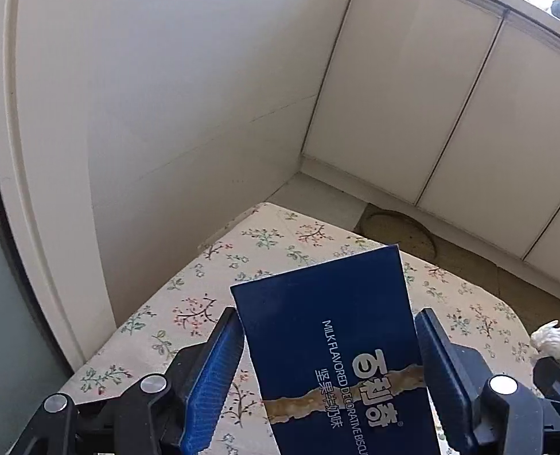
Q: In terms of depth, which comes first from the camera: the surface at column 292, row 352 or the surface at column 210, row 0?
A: The surface at column 292, row 352
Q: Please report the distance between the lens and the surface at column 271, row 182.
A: ~100.7 centimeters
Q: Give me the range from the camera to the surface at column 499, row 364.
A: ~38.8 centimeters
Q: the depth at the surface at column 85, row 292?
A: ~29.3 centimeters
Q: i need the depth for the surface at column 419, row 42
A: ~78.2 centimeters
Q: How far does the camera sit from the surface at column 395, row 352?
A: ~9.8 centimeters
